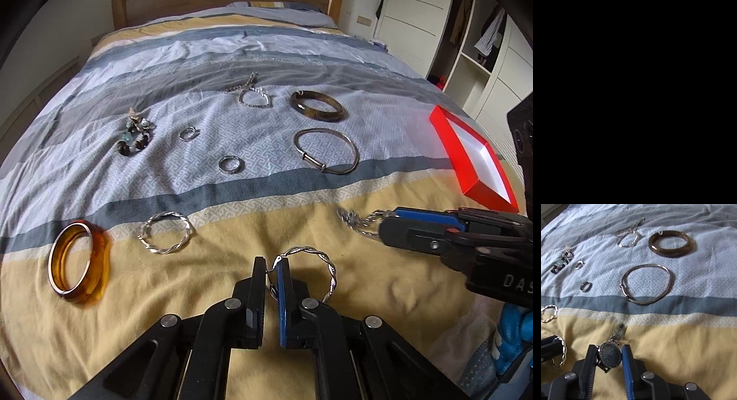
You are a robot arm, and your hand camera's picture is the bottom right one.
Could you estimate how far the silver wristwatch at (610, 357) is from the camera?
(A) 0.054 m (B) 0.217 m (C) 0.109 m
C
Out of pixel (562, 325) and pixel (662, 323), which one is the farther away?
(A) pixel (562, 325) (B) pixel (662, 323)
A
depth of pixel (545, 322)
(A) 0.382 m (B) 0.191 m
B
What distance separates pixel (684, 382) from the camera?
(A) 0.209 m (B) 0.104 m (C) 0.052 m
B
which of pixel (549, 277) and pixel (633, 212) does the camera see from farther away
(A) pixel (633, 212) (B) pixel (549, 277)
A
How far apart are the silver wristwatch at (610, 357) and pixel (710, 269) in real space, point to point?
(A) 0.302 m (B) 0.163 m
B
